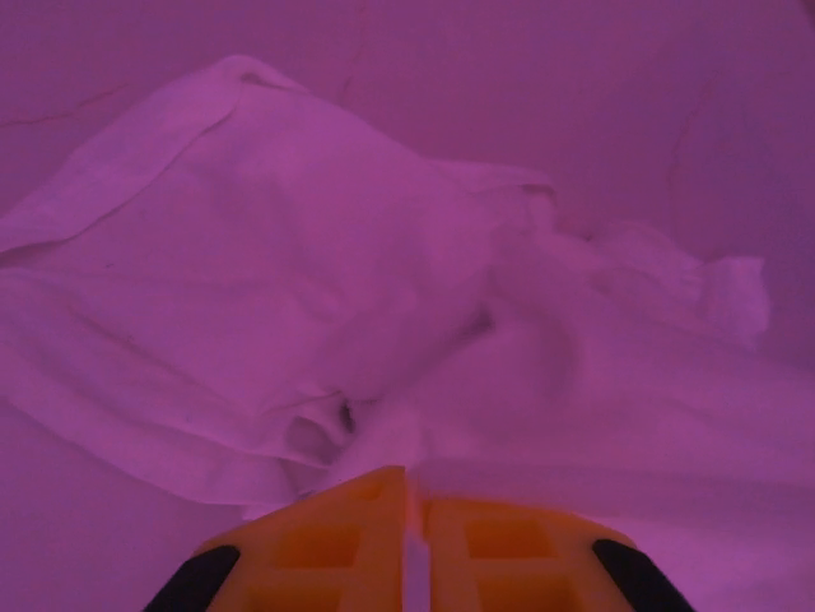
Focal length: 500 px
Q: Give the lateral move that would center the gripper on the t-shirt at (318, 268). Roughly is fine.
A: 5 cm to the left
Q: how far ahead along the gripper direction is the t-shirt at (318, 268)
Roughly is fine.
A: about 18 cm
